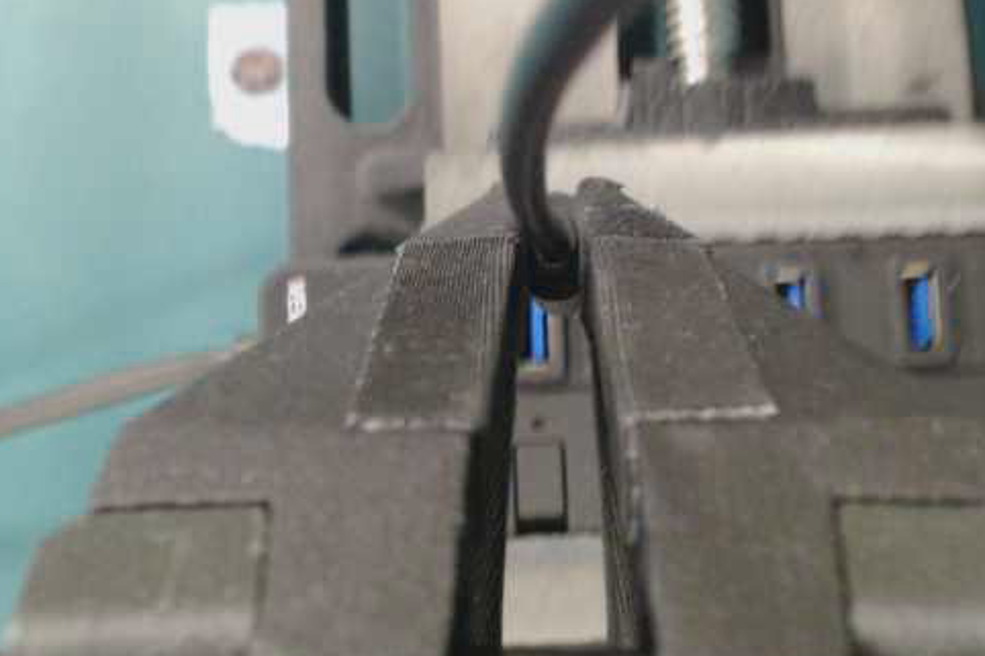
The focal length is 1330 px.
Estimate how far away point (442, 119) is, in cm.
24.4
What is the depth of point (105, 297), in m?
0.269
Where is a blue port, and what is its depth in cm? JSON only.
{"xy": [920, 287], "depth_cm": 21.5}
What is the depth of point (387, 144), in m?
0.262
